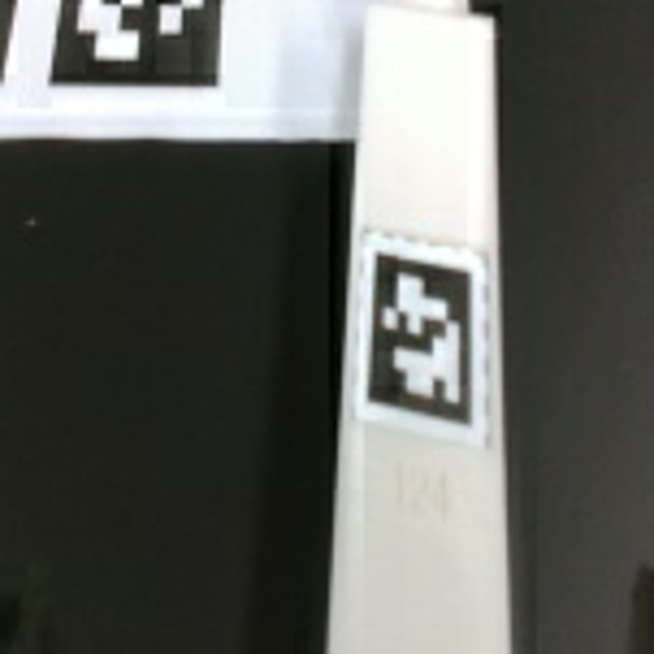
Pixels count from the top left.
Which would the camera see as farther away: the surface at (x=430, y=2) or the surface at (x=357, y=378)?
The surface at (x=430, y=2).
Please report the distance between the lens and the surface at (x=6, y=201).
18.0 cm.
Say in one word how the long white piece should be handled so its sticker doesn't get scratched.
Gently
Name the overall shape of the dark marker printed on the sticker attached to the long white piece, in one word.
Rectangle
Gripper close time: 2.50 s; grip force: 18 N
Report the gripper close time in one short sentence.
The gripper close time is 2.50 s.
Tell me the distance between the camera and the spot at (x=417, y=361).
13.6 cm.
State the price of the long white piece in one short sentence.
I can't tell its price from the photo.
